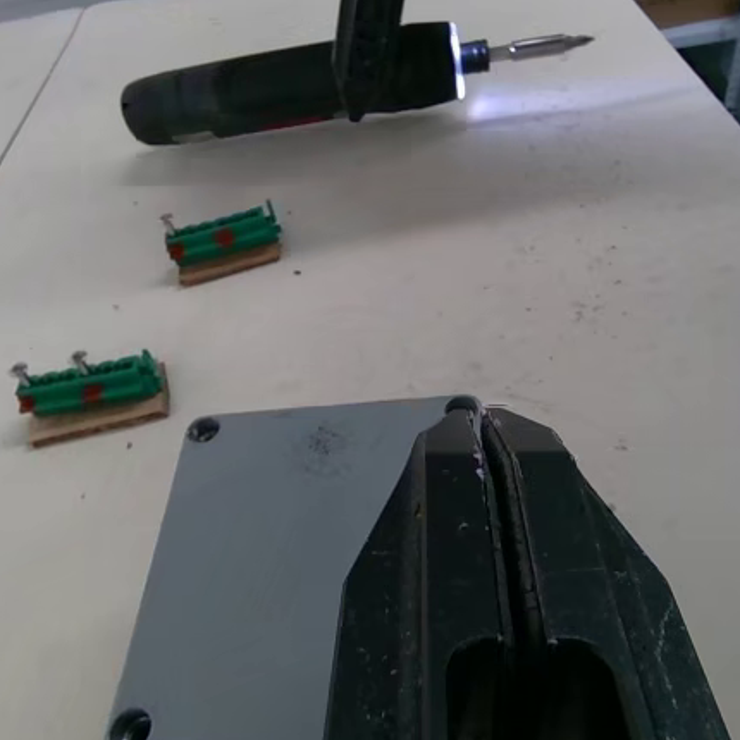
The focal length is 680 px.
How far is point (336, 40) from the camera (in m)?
0.29
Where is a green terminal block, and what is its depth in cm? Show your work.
Pixel: (129, 379)
Opposite edges: (17, 393), (159, 367)
Span in the image = sqrt((159 - 17)**2 + (393 - 367)**2) = 144 px
Real span ~ 4.9 cm
Distance = focal length * real span / span in the image = 680 * 4.9 / 144 = 23.1 cm
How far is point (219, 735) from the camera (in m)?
0.12
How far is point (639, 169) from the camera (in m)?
0.30
